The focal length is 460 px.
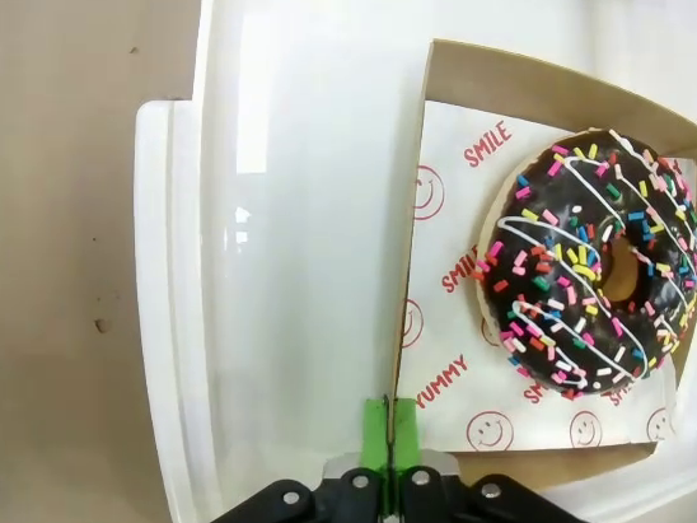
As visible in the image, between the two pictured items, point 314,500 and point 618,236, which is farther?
point 618,236

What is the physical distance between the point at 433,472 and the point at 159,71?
145 millimetres

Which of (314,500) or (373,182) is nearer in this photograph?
(314,500)

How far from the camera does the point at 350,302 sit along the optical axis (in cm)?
15.2

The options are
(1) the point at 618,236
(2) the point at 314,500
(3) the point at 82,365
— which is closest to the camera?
(2) the point at 314,500

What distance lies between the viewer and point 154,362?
127 mm

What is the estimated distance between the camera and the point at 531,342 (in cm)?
12.8

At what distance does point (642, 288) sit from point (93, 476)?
219 mm

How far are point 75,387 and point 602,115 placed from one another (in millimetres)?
215

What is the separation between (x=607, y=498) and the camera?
18.1 cm

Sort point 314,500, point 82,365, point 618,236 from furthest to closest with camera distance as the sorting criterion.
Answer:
point 82,365
point 618,236
point 314,500

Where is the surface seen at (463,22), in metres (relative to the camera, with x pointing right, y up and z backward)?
(0.040, 0.086, -0.145)

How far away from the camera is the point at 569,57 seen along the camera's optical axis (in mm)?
153

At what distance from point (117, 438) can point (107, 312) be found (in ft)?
0.167

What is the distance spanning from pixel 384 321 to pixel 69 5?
0.163 metres

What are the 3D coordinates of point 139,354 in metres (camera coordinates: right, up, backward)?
(-0.075, -0.032, -0.150)

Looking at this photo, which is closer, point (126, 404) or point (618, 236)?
point (618, 236)

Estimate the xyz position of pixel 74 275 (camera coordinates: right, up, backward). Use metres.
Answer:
(-0.097, -0.004, -0.143)

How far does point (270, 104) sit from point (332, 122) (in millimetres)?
21

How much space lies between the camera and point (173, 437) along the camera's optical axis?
0.431 ft

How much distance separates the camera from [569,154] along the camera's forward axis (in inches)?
4.88

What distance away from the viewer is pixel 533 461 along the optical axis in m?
0.153

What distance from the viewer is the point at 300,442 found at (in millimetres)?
160
